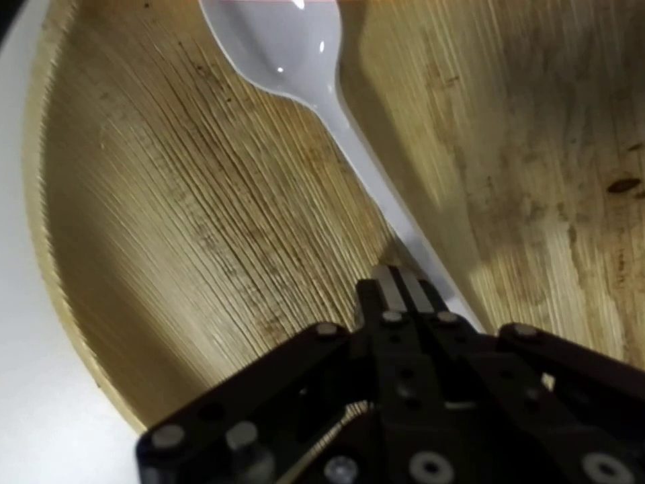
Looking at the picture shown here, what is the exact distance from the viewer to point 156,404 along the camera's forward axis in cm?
18.5

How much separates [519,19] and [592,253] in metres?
0.08

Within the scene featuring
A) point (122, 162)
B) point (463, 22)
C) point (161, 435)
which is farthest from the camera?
point (122, 162)

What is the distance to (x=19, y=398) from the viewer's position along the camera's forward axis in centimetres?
21.2

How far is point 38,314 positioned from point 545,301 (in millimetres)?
207

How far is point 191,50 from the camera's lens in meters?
0.15

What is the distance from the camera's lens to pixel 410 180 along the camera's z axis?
0.16m

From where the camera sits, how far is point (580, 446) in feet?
0.25

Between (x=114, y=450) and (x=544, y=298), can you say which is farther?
(x=114, y=450)

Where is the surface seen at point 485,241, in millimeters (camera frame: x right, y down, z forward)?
(58, 0, 166)

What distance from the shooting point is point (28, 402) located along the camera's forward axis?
8.33 inches

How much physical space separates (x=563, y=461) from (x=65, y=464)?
0.23 m

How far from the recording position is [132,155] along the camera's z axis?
6.58 inches

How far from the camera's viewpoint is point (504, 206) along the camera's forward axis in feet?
0.53

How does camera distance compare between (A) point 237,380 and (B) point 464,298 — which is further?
(B) point 464,298

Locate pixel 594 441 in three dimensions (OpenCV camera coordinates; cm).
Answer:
(4.4, 3.2, 7.7)

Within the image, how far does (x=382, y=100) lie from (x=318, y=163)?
30mm

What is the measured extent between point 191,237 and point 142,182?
28mm

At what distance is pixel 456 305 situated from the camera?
16.8 cm

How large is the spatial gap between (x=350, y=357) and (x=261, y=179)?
3.08 inches

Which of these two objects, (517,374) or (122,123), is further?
(122,123)

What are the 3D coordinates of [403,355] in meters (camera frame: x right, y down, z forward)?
(0.018, 0.025, 0.102)

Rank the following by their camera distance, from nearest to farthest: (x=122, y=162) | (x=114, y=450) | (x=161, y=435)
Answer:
(x=161, y=435)
(x=122, y=162)
(x=114, y=450)
